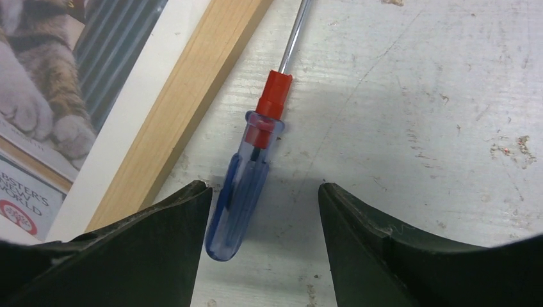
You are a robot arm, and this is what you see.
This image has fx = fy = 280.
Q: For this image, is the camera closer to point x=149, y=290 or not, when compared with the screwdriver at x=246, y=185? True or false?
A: true
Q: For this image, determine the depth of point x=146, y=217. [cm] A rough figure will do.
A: About 9 cm.
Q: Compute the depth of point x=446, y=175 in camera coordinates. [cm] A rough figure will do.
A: Estimated at 14 cm.
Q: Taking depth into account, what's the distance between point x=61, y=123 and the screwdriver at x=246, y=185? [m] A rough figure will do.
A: ~0.11 m
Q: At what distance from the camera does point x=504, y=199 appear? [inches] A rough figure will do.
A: Roughly 5 in from the viewpoint.
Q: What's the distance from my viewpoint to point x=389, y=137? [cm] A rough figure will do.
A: Roughly 14 cm.
